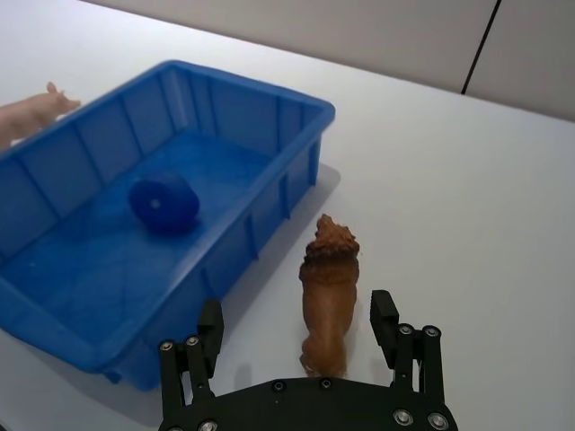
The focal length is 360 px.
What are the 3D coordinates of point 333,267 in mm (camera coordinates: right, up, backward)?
(26, -27, -190)

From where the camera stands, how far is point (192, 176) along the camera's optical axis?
1.072 ft

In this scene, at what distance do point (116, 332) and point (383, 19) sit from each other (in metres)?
0.447

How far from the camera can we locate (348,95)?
42.9 cm

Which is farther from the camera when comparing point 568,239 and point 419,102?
point 419,102

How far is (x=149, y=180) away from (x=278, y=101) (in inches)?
4.84

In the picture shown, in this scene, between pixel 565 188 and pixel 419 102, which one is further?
pixel 419 102

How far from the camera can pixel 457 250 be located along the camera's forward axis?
272 mm

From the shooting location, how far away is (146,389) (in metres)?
0.199

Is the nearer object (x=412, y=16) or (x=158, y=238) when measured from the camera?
(x=158, y=238)

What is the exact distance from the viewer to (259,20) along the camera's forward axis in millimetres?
517

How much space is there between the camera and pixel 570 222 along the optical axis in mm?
289

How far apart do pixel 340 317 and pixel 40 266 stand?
22.3 cm

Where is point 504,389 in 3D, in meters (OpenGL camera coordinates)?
(0.128, -0.101, -0.204)

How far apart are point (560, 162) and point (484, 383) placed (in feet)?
0.826

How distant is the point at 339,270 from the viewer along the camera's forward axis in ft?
0.624

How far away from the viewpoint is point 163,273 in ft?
0.841

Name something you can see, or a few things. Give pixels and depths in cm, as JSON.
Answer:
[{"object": "brown doll", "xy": [328, 288], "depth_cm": 18.9}]
